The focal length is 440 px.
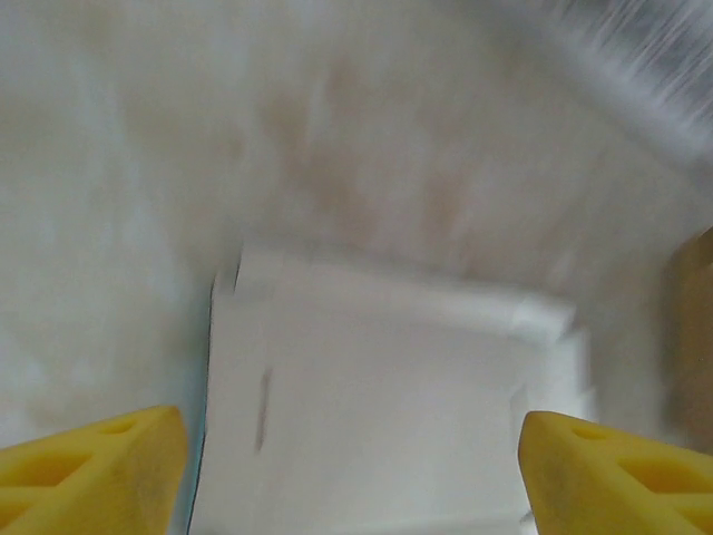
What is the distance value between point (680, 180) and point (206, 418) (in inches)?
24.02

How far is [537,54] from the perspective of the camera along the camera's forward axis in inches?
17.55

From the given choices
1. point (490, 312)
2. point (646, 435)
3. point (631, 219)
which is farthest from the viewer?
point (631, 219)

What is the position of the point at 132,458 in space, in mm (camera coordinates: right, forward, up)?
(-37, 73, -32)

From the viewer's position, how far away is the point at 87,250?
0.211 meters

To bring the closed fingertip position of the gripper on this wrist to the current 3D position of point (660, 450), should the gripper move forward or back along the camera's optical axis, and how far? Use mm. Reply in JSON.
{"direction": "back", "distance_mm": 22}

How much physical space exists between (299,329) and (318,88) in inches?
6.52

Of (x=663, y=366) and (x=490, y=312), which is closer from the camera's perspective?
(x=490, y=312)

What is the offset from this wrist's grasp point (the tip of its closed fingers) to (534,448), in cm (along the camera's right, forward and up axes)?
(3.6, -0.6, -0.1)

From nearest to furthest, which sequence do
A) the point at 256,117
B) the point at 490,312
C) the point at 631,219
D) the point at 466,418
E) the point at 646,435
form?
the point at 256,117, the point at 466,418, the point at 490,312, the point at 646,435, the point at 631,219

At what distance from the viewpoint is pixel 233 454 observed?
222 mm

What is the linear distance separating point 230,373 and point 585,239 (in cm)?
35.0

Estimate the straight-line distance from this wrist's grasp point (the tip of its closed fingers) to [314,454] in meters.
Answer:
0.164

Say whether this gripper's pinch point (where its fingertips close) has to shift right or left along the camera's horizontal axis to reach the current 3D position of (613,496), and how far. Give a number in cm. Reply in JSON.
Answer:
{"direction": "right", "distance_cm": 3.7}

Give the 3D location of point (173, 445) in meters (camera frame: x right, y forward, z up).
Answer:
(-0.036, 0.089, -0.036)

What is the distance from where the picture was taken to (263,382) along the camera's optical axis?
23.7cm

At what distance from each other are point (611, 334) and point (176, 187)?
0.385 m

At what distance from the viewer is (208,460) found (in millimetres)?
215

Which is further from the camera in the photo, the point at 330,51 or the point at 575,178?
the point at 575,178

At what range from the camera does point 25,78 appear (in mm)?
215

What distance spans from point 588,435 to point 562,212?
0.370 meters

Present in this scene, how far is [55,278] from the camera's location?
202 millimetres

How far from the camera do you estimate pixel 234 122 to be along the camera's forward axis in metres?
0.264

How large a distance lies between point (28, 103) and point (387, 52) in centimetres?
24.3

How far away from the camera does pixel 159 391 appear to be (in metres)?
0.212

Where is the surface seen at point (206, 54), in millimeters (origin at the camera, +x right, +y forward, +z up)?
(-87, 265, 132)
